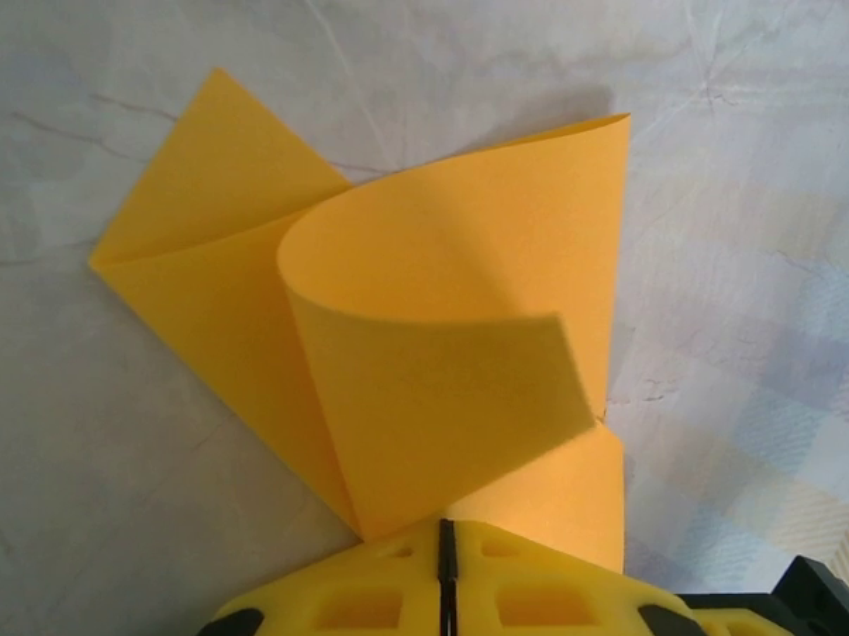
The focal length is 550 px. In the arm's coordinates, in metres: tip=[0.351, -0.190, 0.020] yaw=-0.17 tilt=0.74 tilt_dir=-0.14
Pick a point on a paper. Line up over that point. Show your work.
Paper: pixel (451, 353)
Going straight down, the gripper lands at: (435, 539)
Gap right in the image ≈ -0.006 m, after correcting for the viewing angle (in raw pixels, the point is right of the landing spot)
Gap up in the image ≈ 0.042 m
Image right, in the arm's axes = (cos(yaw), sin(yaw)) = (cos(-0.17), sin(-0.17)) = (0.986, -0.169)
Image up, in the arm's axes = (-sin(yaw), cos(yaw)) = (0.169, 0.986)
Move = gap right × image right + gap up × image up = -0.006 × (0.986, -0.169) + 0.042 × (0.169, 0.986) = (0.001, 0.042) m
Goal = tip + move = (0.351, -0.190) + (0.001, 0.042) = (0.352, -0.148) m
Length of the move = √(0.001² + 0.042²) = 0.042 m
Lined up before moving (within 0.02 m)? 0.042 ≥ 0.02, so no
